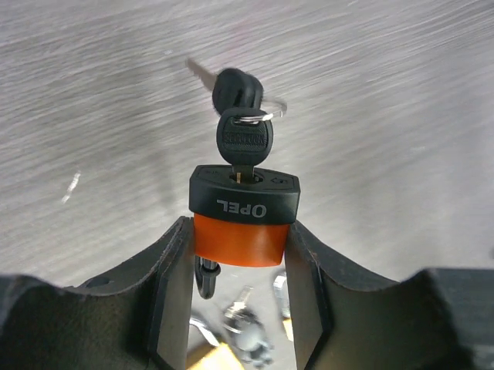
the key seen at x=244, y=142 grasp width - 2.2 cm.
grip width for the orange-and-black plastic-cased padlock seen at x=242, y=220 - 4.5 cm.
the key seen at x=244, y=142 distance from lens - 12.0 cm.
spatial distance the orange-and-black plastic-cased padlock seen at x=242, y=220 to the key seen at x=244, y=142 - 3.1 cm.
